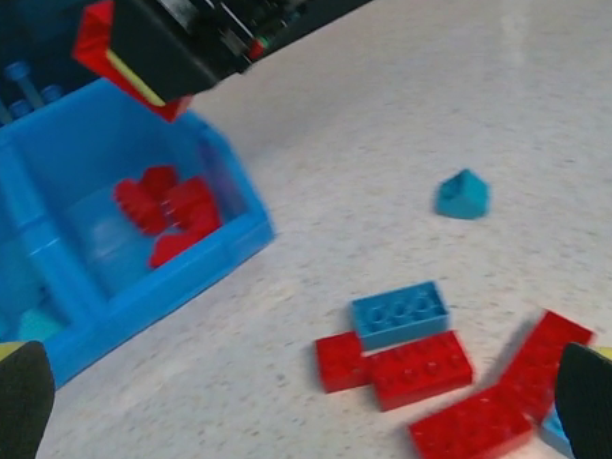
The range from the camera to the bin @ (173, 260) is forty-one centimetres.
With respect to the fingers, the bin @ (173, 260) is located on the left.
